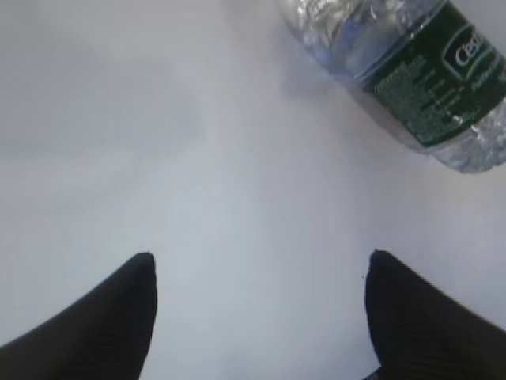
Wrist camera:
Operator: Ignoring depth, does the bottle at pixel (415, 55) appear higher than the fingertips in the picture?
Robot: Yes.
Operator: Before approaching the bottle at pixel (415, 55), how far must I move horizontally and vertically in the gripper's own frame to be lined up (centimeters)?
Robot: 7.6 centimeters to the right, 6.0 centimeters up.
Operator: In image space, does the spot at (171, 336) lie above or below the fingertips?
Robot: Below.
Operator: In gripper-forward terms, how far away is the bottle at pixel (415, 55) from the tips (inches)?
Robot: About 3.9 inches.
